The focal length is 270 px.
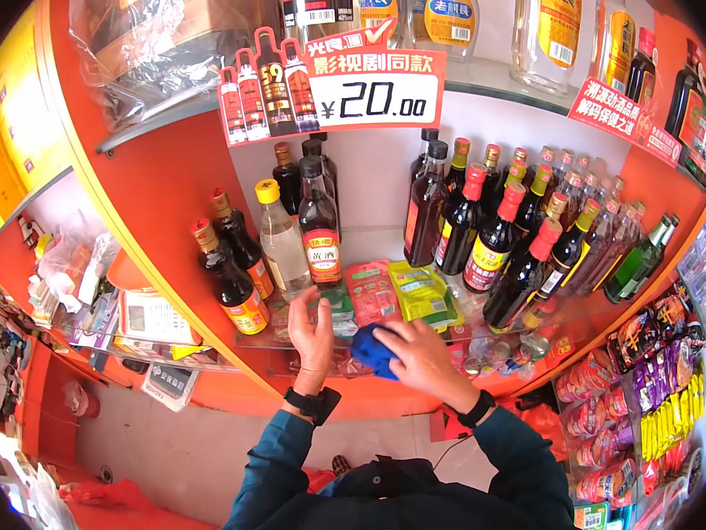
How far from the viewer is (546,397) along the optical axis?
91.8cm

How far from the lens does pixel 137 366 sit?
76.7 cm

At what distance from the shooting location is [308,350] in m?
0.396

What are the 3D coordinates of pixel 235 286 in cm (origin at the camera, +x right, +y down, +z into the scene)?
(-17.2, 3.2, 37.0)

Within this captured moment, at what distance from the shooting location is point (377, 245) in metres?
0.702

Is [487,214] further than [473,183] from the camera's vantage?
Yes

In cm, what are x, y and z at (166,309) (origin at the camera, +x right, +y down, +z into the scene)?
(-36.1, 8.5, 42.8)

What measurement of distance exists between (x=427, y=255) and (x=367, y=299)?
0.628ft

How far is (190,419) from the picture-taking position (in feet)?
3.733

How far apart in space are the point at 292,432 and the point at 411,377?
0.198m

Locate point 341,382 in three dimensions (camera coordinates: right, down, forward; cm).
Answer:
(-6.6, 66.3, 143.6)

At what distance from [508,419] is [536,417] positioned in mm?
962

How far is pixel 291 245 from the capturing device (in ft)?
1.378

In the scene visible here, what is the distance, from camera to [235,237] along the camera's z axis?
390mm

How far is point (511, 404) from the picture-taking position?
3.234 ft

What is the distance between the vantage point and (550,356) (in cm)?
73.5

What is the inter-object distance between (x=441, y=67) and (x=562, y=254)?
1.428 ft

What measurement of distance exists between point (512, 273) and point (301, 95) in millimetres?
380

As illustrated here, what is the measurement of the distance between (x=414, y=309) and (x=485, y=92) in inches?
21.49
